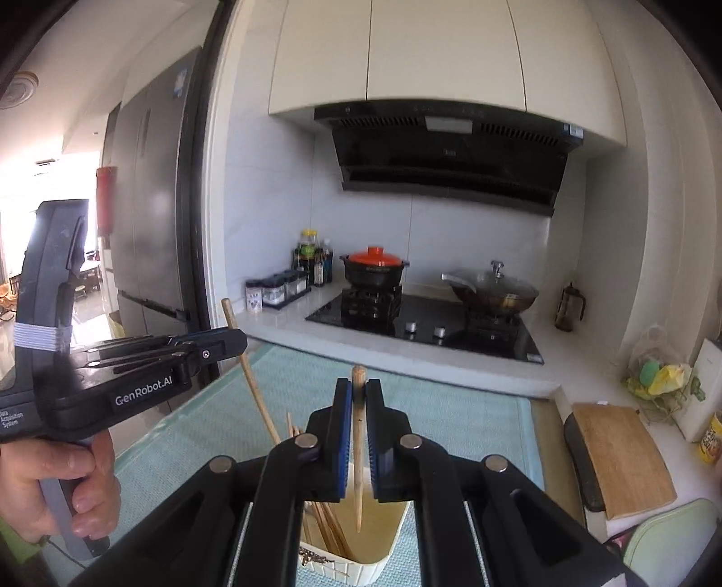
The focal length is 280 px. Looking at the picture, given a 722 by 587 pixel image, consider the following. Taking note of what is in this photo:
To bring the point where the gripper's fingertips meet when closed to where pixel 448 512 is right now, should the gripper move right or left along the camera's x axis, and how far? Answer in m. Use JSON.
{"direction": "right", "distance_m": 0.021}

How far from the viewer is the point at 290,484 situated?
0.062m

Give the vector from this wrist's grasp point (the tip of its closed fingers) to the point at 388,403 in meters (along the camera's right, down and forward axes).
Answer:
(0.073, 0.174, 0.485)

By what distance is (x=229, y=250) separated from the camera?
2.704ft

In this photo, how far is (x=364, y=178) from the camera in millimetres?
1060

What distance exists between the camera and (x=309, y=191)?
1221 millimetres

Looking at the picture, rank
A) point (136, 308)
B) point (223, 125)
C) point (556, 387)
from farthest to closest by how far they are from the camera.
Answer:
point (136, 308) > point (223, 125) > point (556, 387)

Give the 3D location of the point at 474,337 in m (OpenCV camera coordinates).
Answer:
(0.372, 0.080, 0.820)

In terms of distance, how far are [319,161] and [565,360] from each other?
1.303 meters

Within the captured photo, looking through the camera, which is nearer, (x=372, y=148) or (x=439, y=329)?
(x=439, y=329)

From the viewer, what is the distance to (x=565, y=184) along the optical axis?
2.744 ft

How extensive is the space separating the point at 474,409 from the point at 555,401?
0.249m

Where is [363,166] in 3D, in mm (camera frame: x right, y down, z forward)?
(25, -579, 993)

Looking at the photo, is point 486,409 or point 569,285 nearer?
point 486,409

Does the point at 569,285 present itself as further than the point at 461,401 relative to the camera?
Yes

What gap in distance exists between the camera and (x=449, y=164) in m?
0.872

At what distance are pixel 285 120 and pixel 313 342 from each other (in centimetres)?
88.3

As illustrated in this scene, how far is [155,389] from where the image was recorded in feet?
0.317

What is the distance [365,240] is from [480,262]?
525mm

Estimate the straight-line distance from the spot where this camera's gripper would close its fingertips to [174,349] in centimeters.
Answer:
11.3

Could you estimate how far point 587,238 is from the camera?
815mm

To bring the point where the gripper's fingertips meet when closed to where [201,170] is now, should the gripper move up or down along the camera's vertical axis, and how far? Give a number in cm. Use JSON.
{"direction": "up", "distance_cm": 46.1}

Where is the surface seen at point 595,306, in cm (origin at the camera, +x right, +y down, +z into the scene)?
(86.9, -2.3, 73.2)

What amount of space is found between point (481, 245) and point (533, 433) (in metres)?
0.812

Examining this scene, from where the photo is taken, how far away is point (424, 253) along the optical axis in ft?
3.825

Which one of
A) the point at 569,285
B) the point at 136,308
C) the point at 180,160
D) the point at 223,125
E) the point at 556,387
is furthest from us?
the point at 136,308

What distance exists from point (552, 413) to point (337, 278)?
1072 mm
